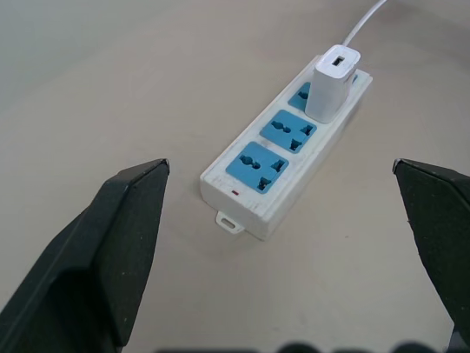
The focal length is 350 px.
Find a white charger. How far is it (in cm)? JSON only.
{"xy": [335, 68], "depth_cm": 23.3}
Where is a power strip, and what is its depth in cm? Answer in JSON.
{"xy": [254, 183], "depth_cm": 22.5}
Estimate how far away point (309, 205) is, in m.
0.256
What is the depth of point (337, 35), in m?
0.384
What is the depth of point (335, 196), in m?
0.260
